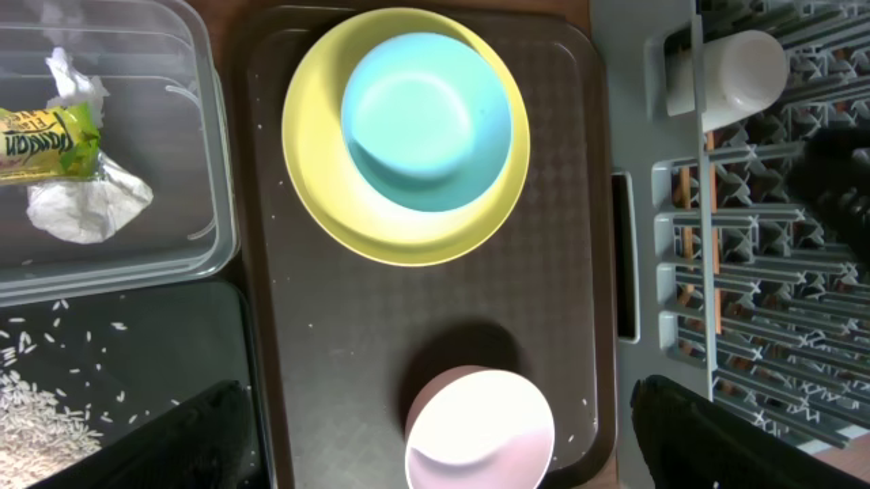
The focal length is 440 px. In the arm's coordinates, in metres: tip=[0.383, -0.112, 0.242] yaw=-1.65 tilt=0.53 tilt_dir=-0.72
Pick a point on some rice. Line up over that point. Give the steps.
Rice: pixel (46, 439)
Where the gripper would land: (327, 276)
Offset right in the image ≈ -0.176 m
Offset up in the image ≈ -0.100 m
Image right, in the arm's axes = (cos(yaw), sin(yaw)) = (cos(-1.65), sin(-1.65)) = (-0.079, -0.997)
Image up, in the arm's axes = (-sin(yaw), cos(yaw)) = (0.997, -0.079)
Move = offset right * image right + offset up * image up = -0.176 * (-0.079, -0.997) + (-0.100) * (0.997, -0.079) = (-0.086, 0.183) m
Goal = tip + move = (0.383, -0.112) + (-0.086, 0.183) = (0.297, 0.071) m
Length of the move = sqrt((-0.086)^2 + 0.183^2) = 0.202 m
Already lined up (within 0.02 m)? 0.202 >= 0.02, so no
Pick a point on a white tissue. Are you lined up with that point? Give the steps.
White tissue: pixel (79, 211)
Where the gripper would land: (327, 276)
Offset right in the image ≈ -0.142 m
Offset up in the image ≈ 0.046 m
Image right, in the arm's axes = (cos(yaw), sin(yaw)) = (cos(-1.65), sin(-1.65)) = (-0.079, -0.997)
Image up, in the arm's axes = (-sin(yaw), cos(yaw)) = (0.997, -0.079)
Move = offset right * image right + offset up * image up = -0.142 * (-0.079, -0.997) + 0.046 * (0.997, -0.079) = (0.057, 0.138) m
Goal = tip + move = (0.383, -0.112) + (0.057, 0.138) = (0.440, 0.026) m
Length of the move = sqrt(0.057^2 + 0.138^2) = 0.149 m
Lined up (within 0.02 m)? 0.149 >= 0.02, so no
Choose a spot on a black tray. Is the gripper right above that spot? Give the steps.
Black tray: pixel (367, 323)
Where the gripper would land: (327, 276)
Offset right in the image ≈ 0.031 m
Offset up in the image ≈ -0.038 m
Image right, in the arm's axes = (cos(yaw), sin(yaw)) = (cos(-1.65), sin(-1.65)) = (-0.079, -0.997)
Image up, in the arm's axes = (-sin(yaw), cos(yaw)) = (0.997, -0.079)
Move = offset right * image right + offset up * image up = 0.031 * (-0.079, -0.997) + (-0.038) * (0.997, -0.079) = (-0.040, -0.028) m
Goal = tip + move = (0.383, -0.112) + (-0.040, -0.028) = (0.343, -0.140) m
Length of the move = sqrt((-0.040)^2 + (-0.028)^2) = 0.049 m
Lined up (within 0.02 m)? 0.049 >= 0.02, so no
